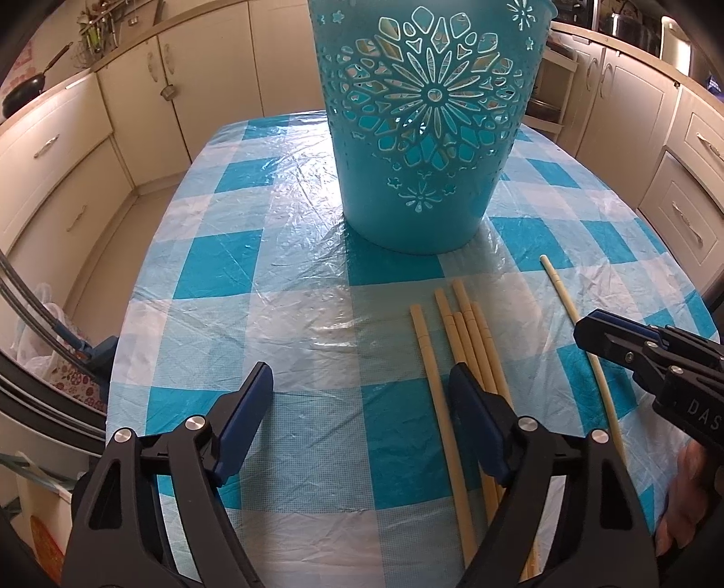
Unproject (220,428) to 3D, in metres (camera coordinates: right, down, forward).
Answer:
(-0.042, 0.041, 0.070)

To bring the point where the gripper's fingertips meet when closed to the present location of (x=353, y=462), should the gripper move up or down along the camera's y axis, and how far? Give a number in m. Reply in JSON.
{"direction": "down", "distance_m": 0.034}

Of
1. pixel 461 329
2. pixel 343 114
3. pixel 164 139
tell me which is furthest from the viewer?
pixel 164 139

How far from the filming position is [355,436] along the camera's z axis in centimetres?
10.6

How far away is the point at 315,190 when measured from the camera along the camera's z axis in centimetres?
20.8

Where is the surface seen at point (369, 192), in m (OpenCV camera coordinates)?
(0.005, -0.054, 0.142)

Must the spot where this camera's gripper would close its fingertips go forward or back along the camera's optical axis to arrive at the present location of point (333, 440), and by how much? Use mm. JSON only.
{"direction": "back", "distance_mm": 26}

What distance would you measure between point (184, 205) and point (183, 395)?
17.2cm

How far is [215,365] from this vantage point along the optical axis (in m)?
0.123

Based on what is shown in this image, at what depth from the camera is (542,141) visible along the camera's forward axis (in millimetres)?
301

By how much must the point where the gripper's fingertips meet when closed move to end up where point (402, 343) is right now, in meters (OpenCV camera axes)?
(0.021, -0.011, 0.002)

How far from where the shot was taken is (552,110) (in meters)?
0.629

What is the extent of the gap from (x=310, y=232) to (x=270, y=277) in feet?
0.142

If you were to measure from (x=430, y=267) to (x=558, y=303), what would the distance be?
89mm

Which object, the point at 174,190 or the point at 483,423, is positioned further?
the point at 174,190

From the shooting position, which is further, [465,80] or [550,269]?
[550,269]

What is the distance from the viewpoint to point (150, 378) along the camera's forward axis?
0.115m

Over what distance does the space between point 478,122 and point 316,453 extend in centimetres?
15.4

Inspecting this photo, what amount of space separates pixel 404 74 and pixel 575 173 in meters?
0.320

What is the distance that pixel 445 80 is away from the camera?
77 millimetres

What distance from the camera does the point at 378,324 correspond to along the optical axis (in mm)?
139

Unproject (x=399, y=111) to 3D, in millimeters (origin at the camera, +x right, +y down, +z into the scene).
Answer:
(16, -73, 94)

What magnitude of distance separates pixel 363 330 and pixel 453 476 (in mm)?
81

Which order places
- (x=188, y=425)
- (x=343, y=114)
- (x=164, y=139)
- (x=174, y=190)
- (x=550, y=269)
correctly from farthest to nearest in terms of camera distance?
(x=174, y=190) > (x=164, y=139) > (x=550, y=269) > (x=343, y=114) > (x=188, y=425)

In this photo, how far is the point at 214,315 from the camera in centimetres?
14.0

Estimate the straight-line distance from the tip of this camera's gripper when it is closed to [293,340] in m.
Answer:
0.035

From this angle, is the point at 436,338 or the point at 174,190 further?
the point at 174,190
